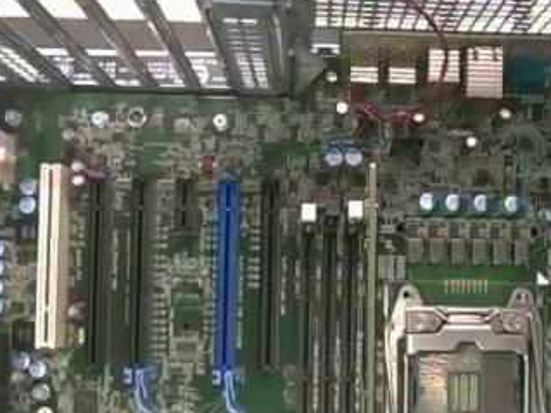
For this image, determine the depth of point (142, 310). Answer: 326 mm
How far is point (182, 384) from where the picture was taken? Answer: 324 mm
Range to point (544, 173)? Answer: 329 mm
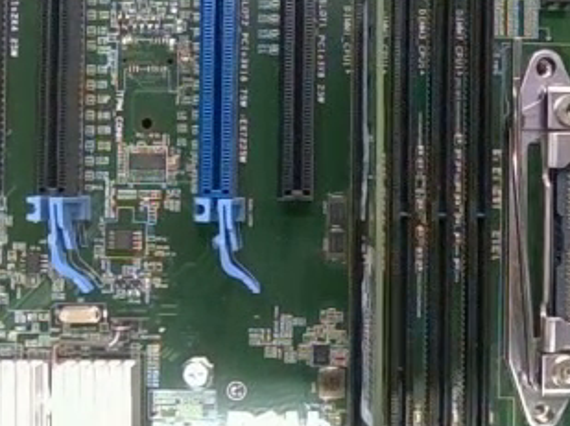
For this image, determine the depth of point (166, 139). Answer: 196 mm
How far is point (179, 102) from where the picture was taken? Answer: 196 mm
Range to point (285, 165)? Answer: 192 mm
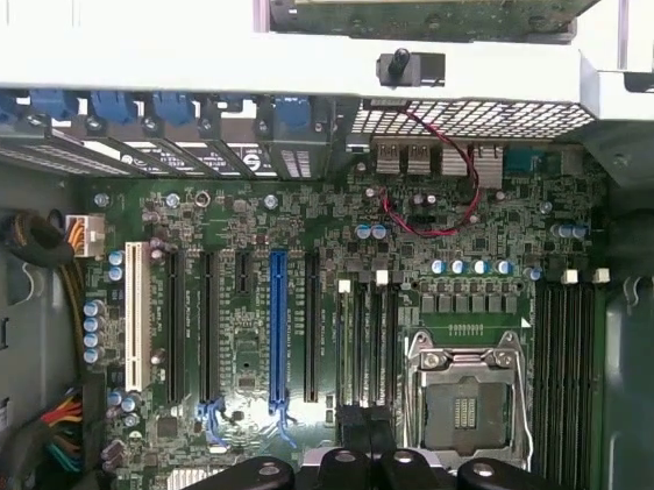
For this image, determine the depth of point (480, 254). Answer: 283 mm
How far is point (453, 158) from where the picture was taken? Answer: 254 mm
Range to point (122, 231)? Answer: 278 mm
